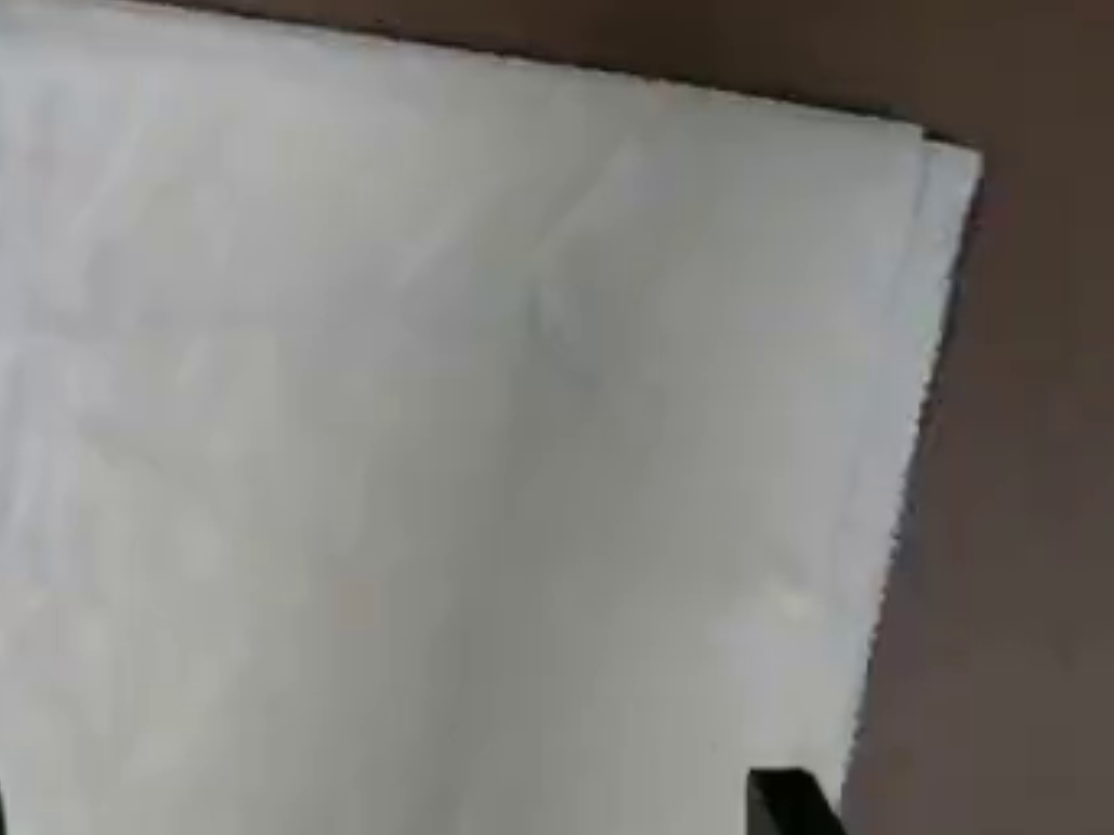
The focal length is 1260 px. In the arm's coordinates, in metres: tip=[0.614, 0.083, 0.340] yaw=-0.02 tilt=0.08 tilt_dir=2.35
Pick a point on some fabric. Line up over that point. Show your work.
Fabric: at (332, 459)
Where the gripper would land: (484, 423)
Gap right in the picture ~ -0.060 m
Gap up in the picture ~ -0.013 m
Picture right, in the arm's axes = (cos(yaw), sin(yaw)) = (cos(-0.02), sin(-0.02)) = (1.000, -0.020)
Picture up, in the arm's axes = (-sin(yaw), cos(yaw)) = (0.020, 1.000)
Move = gap right * picture right + gap up * picture up = -0.060 * (1.000, -0.020) + (-0.013) * (0.020, 1.000) = (-0.060, -0.012) m
Target = tip + move = (0.614, 0.083) + (-0.060, -0.012) = (0.554, 0.071) m
Length of the move = sqrt((-0.060)**2 + (-0.012)**2) = 0.061 m
Lined up before moving (within 0.02 m)? 0.061 >= 0.02, so no
